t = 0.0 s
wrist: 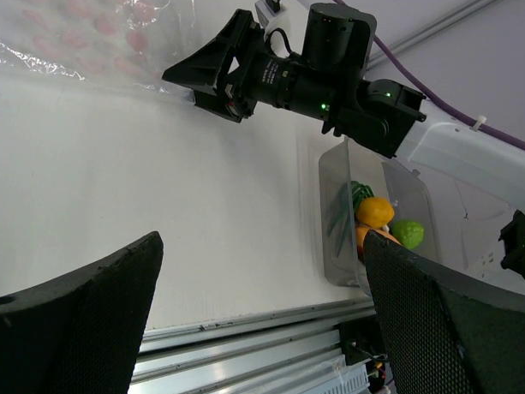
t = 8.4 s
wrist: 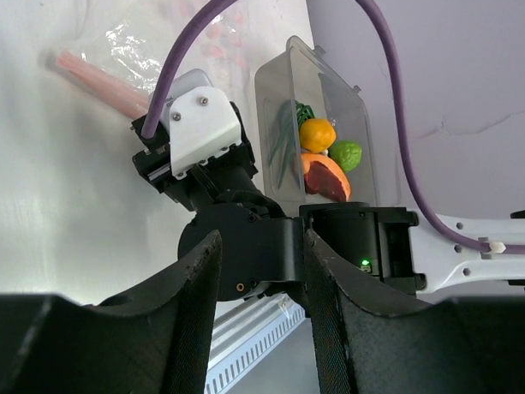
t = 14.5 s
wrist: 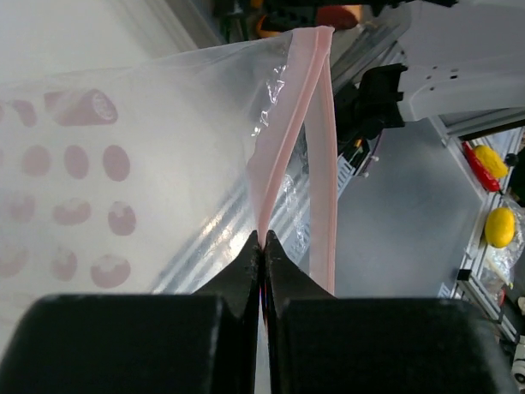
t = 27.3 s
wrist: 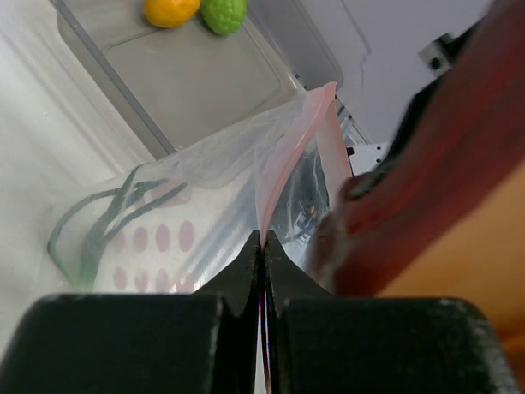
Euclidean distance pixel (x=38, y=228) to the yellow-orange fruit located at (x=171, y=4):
0.35 m
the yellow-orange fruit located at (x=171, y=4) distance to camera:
0.48 m
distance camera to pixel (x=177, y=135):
0.49 m
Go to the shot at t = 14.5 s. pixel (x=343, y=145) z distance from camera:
0.59 m
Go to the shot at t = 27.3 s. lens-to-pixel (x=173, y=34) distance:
0.53 m
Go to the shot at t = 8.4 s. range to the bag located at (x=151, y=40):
0.38 m
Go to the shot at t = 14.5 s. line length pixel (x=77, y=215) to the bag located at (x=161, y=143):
0.13 m
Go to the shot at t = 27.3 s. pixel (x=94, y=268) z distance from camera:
0.38 m
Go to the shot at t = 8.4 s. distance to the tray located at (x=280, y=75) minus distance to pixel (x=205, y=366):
0.39 m
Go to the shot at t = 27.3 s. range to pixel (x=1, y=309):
0.32 m
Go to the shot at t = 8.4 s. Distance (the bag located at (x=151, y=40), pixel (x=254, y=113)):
0.20 m
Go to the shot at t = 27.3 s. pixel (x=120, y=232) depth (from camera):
0.41 m
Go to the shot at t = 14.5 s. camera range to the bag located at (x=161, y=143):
0.42 m
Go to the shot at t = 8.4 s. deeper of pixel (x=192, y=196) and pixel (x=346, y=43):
pixel (x=346, y=43)
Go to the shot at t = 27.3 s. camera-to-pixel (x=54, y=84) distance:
0.40 m
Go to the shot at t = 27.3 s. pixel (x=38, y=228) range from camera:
0.35 m
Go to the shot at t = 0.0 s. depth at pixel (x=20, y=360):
0.06 m
